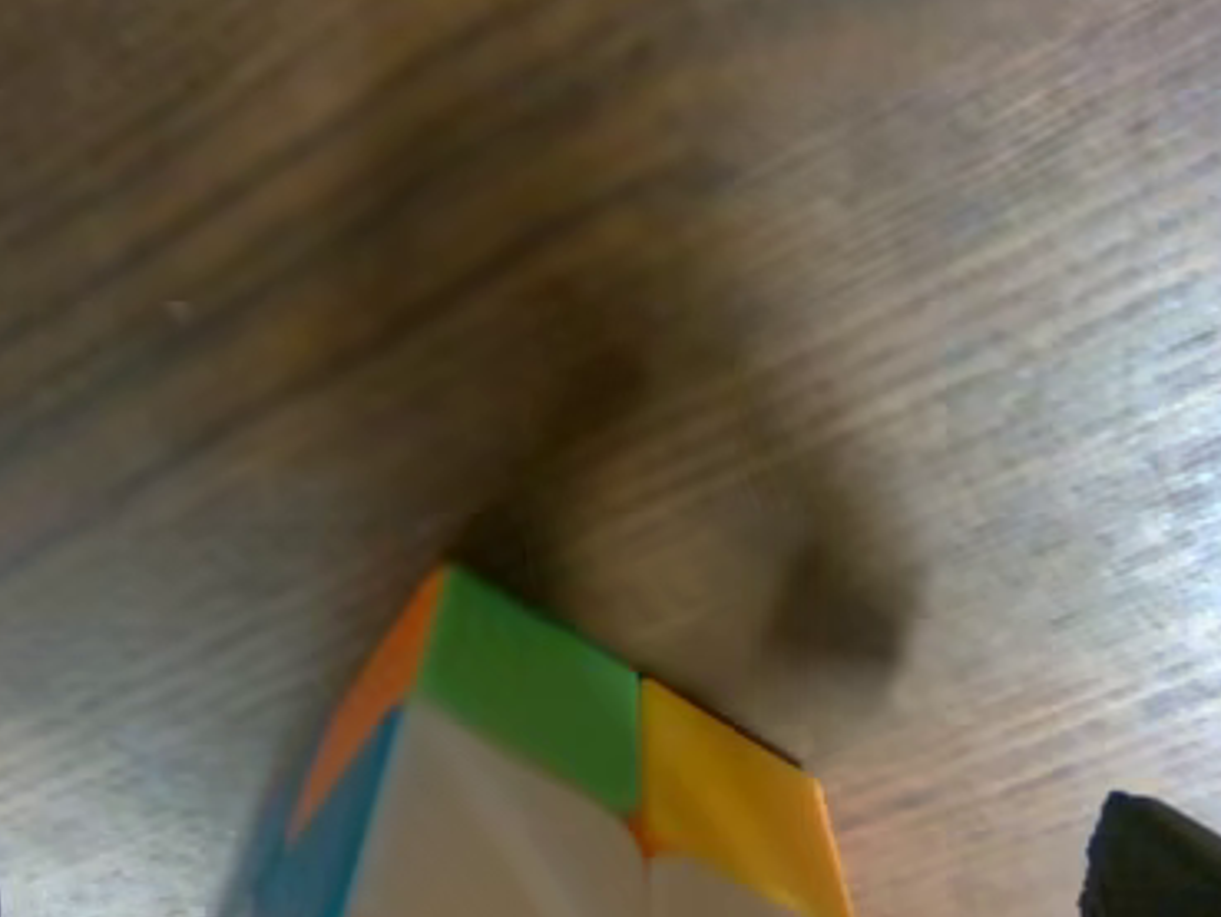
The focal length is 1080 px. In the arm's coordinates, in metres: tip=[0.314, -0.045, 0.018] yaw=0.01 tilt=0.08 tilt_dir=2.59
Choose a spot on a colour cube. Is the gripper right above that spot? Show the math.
Colour cube: pixel (541, 898)
Going straight down, the gripper lands at: (531, 683)
Error right in the picture ≈ 0.003 m
Error up in the picture ≈ 0.005 m, ignoring height (the point only appears below the landing spot because of the viewpoint)
Picture right, in the arm's axes = (cos(yaw), sin(yaw)) = (cos(0.01), sin(0.01)) = (1.000, 0.010)
Picture up, in the arm's axes = (-sin(yaw), cos(yaw)) = (-0.010, 1.000)
Move = error right · picture right + error up · picture up = 0.003 · (1.000, 0.010) + 0.005 · (-0.010, 1.000) = (0.003, 0.005) m
Goal = tip + move = (0.314, -0.045) + (0.003, 0.005) = (0.317, -0.040) m
Length of the move = √(0.003² + 0.005²) = 0.006 m
Lined up (within 0.02 m)? 0.006 < 0.02, so yes
